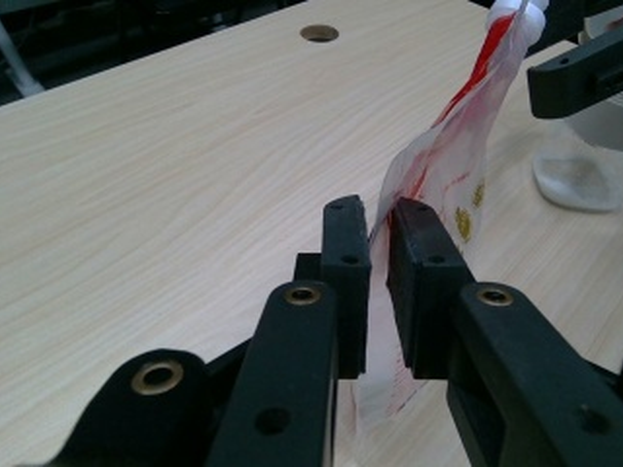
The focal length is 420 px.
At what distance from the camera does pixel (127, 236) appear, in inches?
About 13.0 in

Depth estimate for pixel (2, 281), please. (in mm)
About 305 mm

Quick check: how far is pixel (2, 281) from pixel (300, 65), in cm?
About 35.4 cm

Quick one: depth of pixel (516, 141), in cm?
About 40.2 cm

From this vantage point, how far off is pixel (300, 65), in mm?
About 491 mm

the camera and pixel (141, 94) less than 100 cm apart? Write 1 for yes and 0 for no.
1

